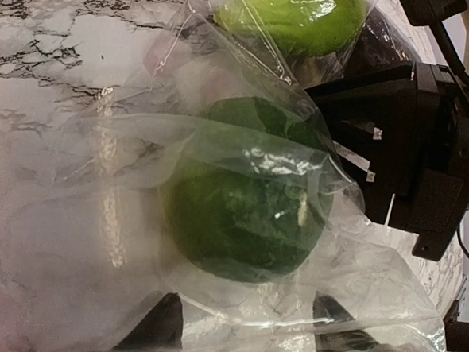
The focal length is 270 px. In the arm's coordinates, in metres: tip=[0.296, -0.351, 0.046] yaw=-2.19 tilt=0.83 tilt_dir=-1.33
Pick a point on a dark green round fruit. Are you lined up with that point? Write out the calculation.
Dark green round fruit: pixel (248, 226)
Going straight down, the gripper lands at: (204, 285)
Error right in the image: about 0.000 m
Error up in the image: about 0.031 m
Image right, in the arm's axes = (cos(yaw), sin(yaw)) = (cos(-2.19), sin(-2.19)) = (-0.580, -0.814)
Image up, in the arm's axes = (-sin(yaw), cos(yaw)) = (0.814, -0.580)
Move = error right * image right + error up * image up = 0.000 * (-0.580, -0.814) + 0.031 * (0.814, -0.580) = (0.025, -0.018) m
Goal = tip + move = (0.296, -0.351) + (0.025, -0.018) = (0.321, -0.369) m
Distance to move = sqrt(0.025^2 + (-0.018)^2) = 0.031 m
Lined up (within 0.02 m)? 0.031 >= 0.02, so no
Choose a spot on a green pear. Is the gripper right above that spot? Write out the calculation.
Green pear: pixel (312, 10)
Going straight down, the gripper lands at: (204, 285)
Error right in the image: about 0.033 m
Error up in the image: about 0.136 m
Image right, in the arm's axes = (cos(yaw), sin(yaw)) = (cos(-2.19), sin(-2.19)) = (-0.580, -0.814)
Image up, in the arm's axes = (-sin(yaw), cos(yaw)) = (0.814, -0.580)
Move = error right * image right + error up * image up = 0.033 * (-0.580, -0.814) + 0.136 * (0.814, -0.580) = (0.092, -0.106) m
Goal = tip + move = (0.296, -0.351) + (0.092, -0.106) = (0.388, -0.457) m
Distance to move = sqrt(0.092^2 + (-0.106)^2) = 0.140 m
Lined up (within 0.02 m)? 0.140 >= 0.02, so no
